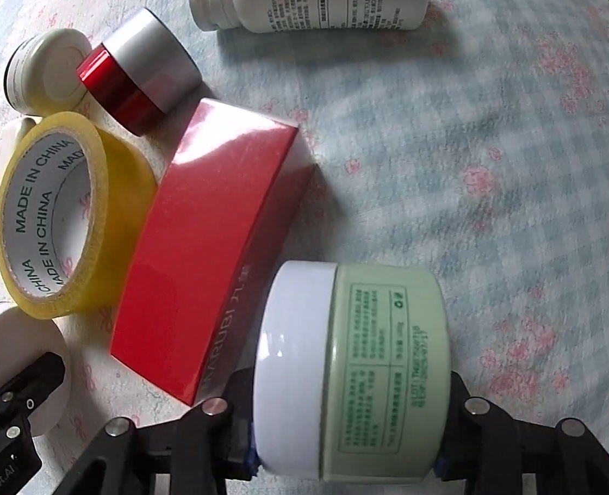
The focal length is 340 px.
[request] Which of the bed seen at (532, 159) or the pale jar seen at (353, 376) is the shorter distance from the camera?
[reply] The pale jar.
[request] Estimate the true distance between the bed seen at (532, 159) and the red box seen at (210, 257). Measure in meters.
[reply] 0.141 m.
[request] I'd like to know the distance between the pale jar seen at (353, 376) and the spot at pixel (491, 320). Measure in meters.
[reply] 0.087 m.
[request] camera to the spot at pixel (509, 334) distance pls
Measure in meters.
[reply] 0.119 m.
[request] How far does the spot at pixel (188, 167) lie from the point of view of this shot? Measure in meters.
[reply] 0.107 m.
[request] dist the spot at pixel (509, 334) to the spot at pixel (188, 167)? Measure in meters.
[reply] 0.142 m.
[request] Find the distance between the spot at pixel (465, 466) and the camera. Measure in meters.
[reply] 0.058 m.
